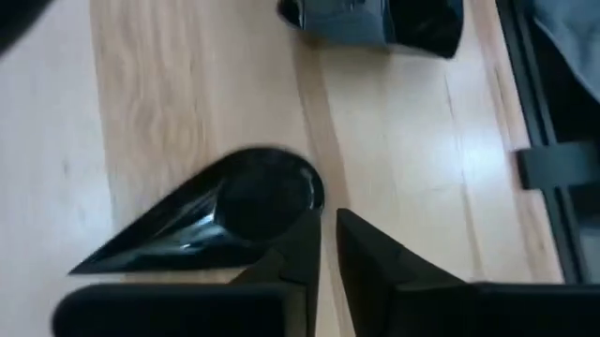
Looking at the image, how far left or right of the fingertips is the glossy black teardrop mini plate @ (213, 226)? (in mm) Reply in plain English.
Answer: To line the gripper up with the glossy black teardrop mini plate @ (213, 226), it needs to move 49 mm left.
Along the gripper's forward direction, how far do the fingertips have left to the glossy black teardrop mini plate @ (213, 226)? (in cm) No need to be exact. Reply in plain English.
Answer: The gripper's remaining advance to be level with the glossy black teardrop mini plate @ (213, 226) is 2 cm.
